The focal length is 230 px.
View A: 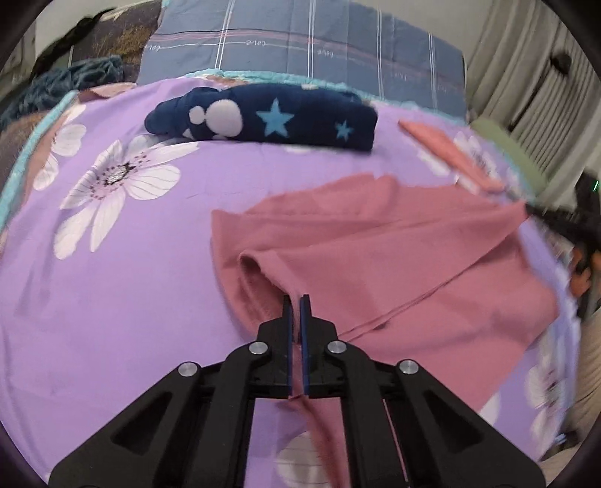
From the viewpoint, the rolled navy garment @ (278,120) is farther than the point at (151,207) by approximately 86 mm.
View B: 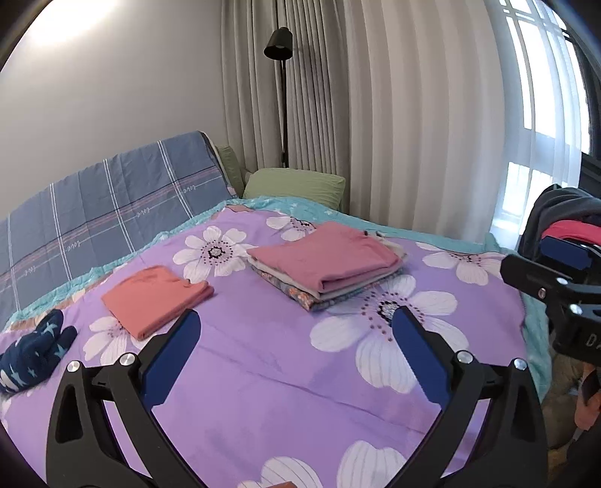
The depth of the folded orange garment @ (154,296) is 418 mm.
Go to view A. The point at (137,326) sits 139 mm from the camera.
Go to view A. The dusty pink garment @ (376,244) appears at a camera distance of 206 mm.
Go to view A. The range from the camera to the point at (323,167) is 275 mm.
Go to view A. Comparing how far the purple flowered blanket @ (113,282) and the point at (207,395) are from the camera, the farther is the purple flowered blanket @ (113,282).
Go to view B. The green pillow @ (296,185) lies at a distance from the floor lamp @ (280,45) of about 648 mm.
